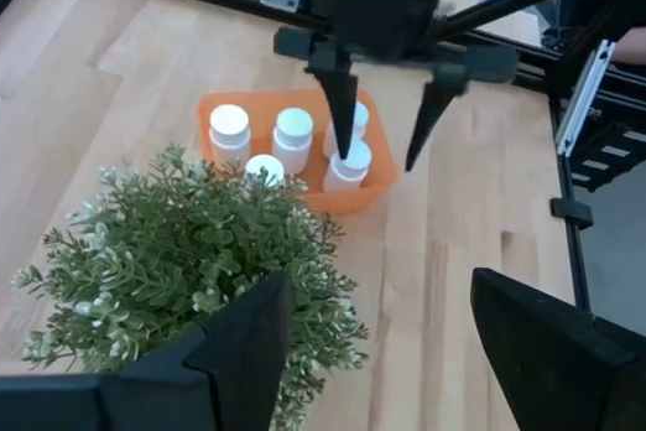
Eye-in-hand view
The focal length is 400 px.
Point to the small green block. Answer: I don't see any small green block in this image.
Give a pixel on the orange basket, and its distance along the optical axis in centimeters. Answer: x=260, y=114, 45.2 cm
